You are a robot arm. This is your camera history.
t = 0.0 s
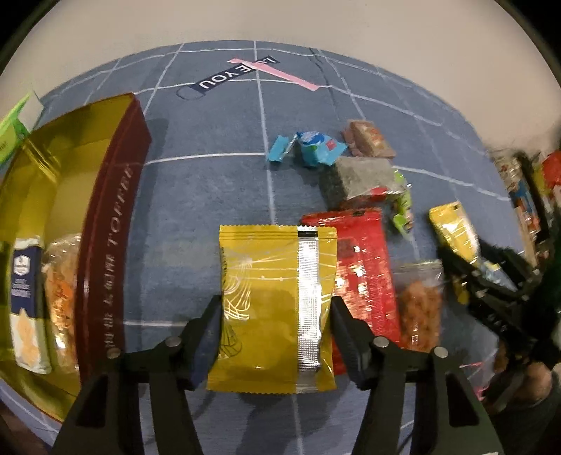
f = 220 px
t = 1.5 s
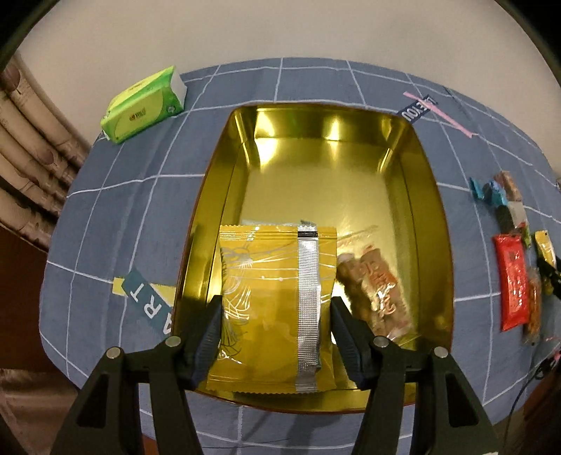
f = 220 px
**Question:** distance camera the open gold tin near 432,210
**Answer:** about 13.3 cm

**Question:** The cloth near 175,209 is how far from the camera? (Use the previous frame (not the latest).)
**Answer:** about 13.8 cm

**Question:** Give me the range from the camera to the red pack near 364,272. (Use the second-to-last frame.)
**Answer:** about 13.1 cm

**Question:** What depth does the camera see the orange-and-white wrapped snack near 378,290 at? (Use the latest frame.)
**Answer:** about 13.3 cm

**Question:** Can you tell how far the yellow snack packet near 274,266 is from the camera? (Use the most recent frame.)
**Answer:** about 10.8 cm

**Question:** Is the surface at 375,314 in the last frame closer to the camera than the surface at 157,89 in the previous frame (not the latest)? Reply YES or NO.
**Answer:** YES

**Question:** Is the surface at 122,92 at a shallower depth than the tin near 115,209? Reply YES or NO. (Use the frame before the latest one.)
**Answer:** NO

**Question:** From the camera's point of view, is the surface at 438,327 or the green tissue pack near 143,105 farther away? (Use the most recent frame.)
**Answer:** the green tissue pack near 143,105

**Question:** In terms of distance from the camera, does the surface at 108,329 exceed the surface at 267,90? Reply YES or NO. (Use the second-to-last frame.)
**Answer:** NO

